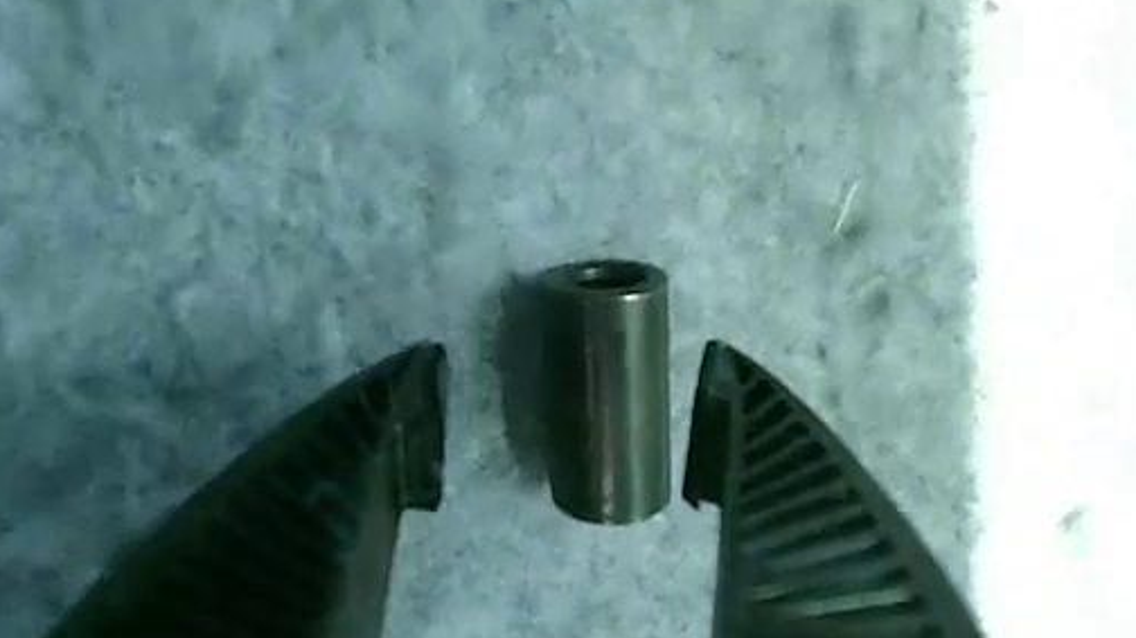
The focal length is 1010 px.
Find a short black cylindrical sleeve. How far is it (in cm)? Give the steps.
Position in the image: (611, 393)
Edge pixels: (603, 260), (608, 524)
Apparent size = √((608 - 603)² + (524 - 260)²) = 264 px
Actual size ≈ 3.8 cm
Depth = focal length · actual size / apparent size = 1010 · 3.8 / 264 = 14.5 cm
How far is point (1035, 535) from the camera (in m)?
0.188
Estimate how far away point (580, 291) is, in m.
0.143
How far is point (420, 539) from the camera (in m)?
0.155
